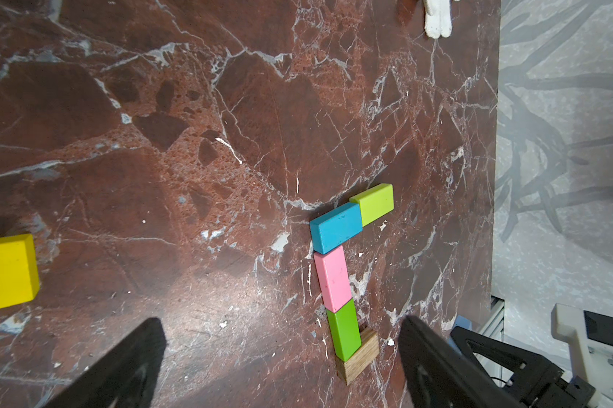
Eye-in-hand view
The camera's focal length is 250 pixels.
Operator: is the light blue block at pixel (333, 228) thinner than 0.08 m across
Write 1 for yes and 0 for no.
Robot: 1
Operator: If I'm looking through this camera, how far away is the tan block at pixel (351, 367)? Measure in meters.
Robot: The tan block at pixel (351, 367) has a depth from the camera of 0.278 m.
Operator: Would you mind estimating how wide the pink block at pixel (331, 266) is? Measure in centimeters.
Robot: Edge to edge, the pink block at pixel (331, 266) spans 3.2 cm.
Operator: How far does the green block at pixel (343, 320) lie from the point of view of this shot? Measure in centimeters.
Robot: The range from the camera to the green block at pixel (343, 320) is 26.5 cm.
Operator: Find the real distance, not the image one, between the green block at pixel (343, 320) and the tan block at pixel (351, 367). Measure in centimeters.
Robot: Going straight from the green block at pixel (343, 320) to the tan block at pixel (351, 367) covers 5.9 cm.
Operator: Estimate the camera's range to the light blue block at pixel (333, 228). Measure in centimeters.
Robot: From the lens, the light blue block at pixel (333, 228) is about 24.6 cm away.
